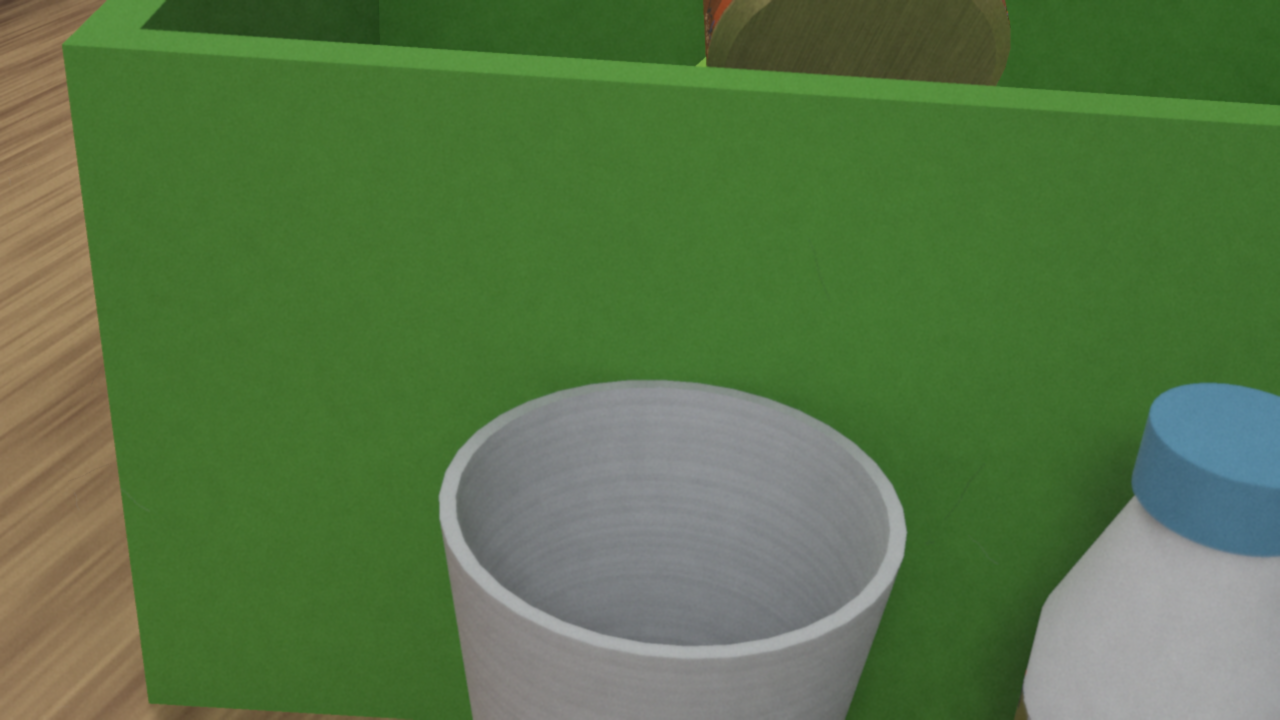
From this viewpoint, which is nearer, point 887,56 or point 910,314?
point 910,314

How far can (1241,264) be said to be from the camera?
318 millimetres

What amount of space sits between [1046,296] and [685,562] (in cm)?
9.8

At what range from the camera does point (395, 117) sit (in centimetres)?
30.6

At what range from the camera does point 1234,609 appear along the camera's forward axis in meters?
0.244

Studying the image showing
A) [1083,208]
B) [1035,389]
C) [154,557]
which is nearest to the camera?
[1083,208]

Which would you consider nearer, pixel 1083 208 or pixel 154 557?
pixel 1083 208

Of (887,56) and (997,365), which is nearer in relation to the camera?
(997,365)

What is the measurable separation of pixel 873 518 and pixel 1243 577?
0.079 metres

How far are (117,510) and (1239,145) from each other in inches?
12.56

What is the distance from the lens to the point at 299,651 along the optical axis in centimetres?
37.7

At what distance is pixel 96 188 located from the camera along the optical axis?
12.40 inches

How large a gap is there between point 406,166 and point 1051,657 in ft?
0.505

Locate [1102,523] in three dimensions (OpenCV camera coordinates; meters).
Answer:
(0.105, 0.037, 0.352)

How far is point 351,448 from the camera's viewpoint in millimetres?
346

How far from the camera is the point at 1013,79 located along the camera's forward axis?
60.1cm

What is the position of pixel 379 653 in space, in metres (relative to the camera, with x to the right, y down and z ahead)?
(-0.063, 0.071, 0.376)

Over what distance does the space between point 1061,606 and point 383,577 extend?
0.164 metres

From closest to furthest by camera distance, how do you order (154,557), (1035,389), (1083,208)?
(1083,208)
(1035,389)
(154,557)

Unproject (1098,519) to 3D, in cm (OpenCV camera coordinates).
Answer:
(10.4, 3.6, 35.2)

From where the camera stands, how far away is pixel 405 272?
32.3 cm

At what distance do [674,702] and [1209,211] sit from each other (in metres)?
0.148

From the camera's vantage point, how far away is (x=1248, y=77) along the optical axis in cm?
59.8
